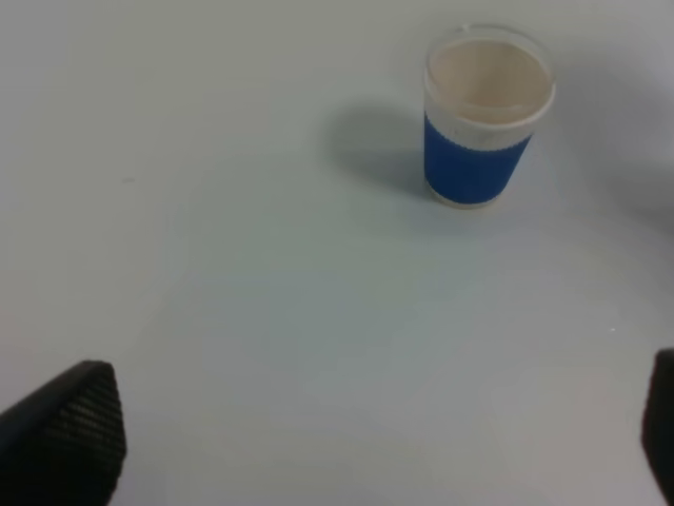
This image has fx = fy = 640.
Which sits closer to the camera, the blue-banded cup @ <486, 115> or the spot at pixel <100, 137>, in this frame? the blue-banded cup @ <486, 115>
Depth check: is the spot at pixel <412, 465> in front of the spot at pixel <336, 90> from the camera's point of view? yes
Which is at less depth: the spot at pixel <150, 231> or the spot at pixel <115, 31>? the spot at pixel <150, 231>
How far are the blue-banded cup @ <486, 115> and the spot at pixel <412, 465> from each other, in cm? No need to be exact. Don't use digits. eighteen centimetres
Find the depth of the spot at pixel <115, 240>. Report lengths in cm. No need to be exact. Don't use digits. forty centimetres
How far off is the spot at pixel <332, 118> from whoever took this picture, in cm? No need to be exact. Don't use digits. forty-six centimetres
What is the distance between the spot at pixel <336, 90> and the spot at pixel <150, 231>, measured point to point, in cm? No need to be exact. Don't use digits. seventeen centimetres
